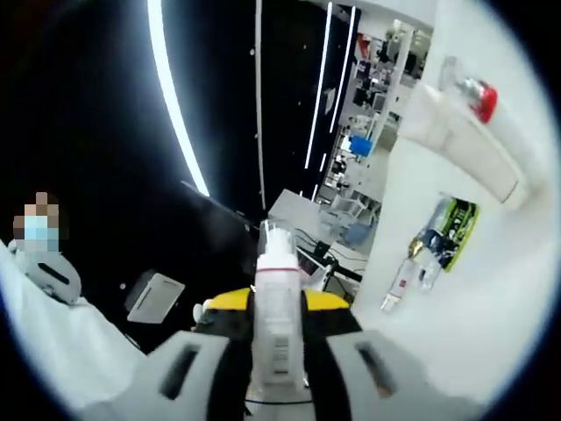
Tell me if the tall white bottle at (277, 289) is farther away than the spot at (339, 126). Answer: no
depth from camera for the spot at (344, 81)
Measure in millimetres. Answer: 4467 millimetres
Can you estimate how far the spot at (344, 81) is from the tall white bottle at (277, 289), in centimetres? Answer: 630.5 centimetres
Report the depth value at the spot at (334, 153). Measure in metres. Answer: 5.452 metres
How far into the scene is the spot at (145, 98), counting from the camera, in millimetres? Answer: 1209 millimetres
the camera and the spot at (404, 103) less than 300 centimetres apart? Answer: yes
